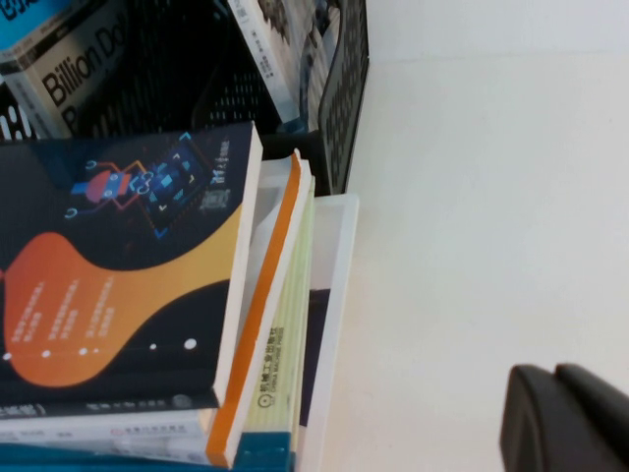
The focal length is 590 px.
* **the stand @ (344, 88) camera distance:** 0.445 metres
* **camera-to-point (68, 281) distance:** 0.266 metres
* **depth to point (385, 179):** 0.461 metres
